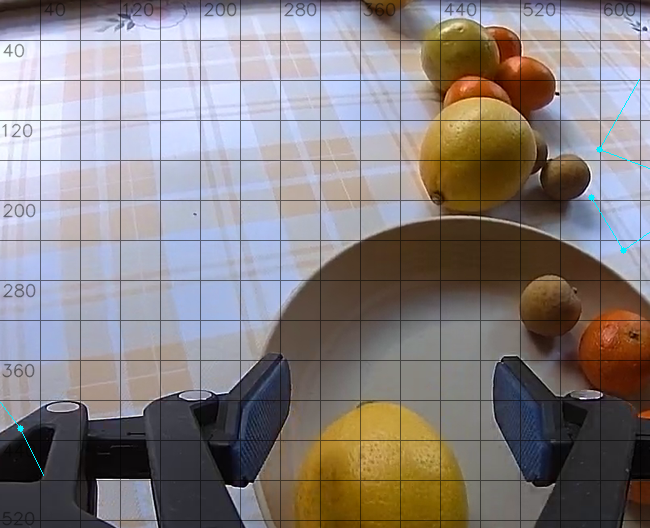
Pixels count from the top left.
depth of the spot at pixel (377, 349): 25 cm
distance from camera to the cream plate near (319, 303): 24 cm
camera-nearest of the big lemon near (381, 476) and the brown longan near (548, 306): the big lemon
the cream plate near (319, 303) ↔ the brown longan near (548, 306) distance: 10 cm
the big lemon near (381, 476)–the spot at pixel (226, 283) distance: 13 cm
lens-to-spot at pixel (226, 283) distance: 26 cm
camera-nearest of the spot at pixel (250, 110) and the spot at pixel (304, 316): the spot at pixel (304, 316)
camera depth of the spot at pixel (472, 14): 43 cm
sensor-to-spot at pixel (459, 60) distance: 33 cm
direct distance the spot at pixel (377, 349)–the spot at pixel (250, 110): 16 cm
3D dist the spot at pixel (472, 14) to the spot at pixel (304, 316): 32 cm
